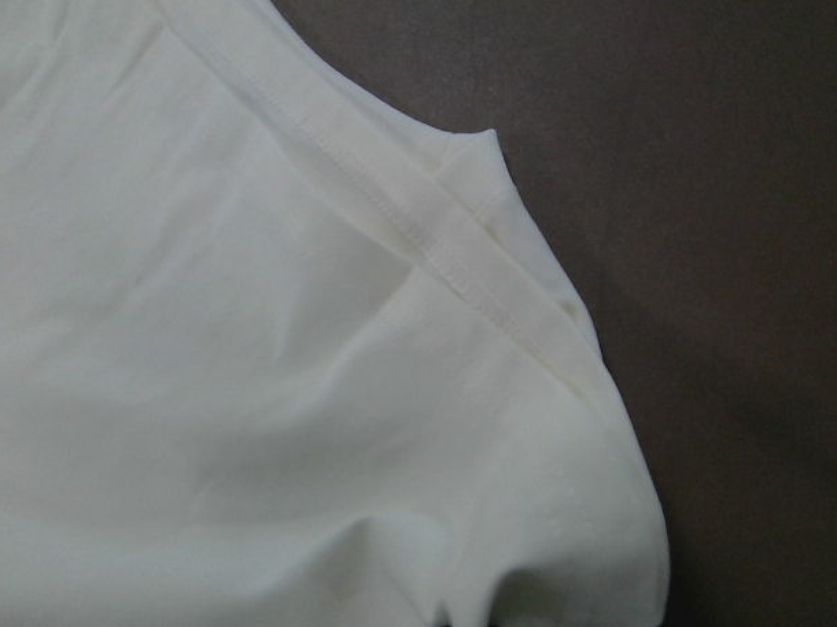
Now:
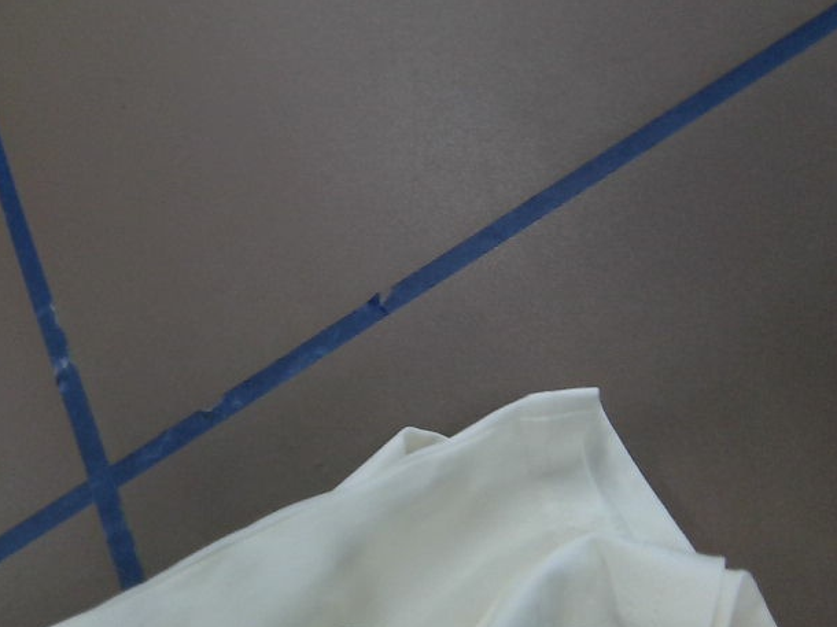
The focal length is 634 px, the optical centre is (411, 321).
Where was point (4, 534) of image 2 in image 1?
out of view
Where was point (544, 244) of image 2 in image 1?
out of view
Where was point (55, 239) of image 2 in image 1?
out of view
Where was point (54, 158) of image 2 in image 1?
out of view
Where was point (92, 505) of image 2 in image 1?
out of view
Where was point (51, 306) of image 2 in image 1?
out of view
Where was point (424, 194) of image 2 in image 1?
out of view
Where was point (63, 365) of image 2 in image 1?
out of view
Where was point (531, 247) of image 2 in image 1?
out of view
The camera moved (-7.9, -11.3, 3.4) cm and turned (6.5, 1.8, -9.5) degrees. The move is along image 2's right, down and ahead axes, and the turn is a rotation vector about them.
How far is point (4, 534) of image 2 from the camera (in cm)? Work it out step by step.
Same point in image 1: out of view, so can't triangulate
Estimated depth ≈ 24.8 cm
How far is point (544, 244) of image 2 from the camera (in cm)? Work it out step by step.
Same point in image 1: out of view, so can't triangulate
Estimated depth ≈ 24.6 cm
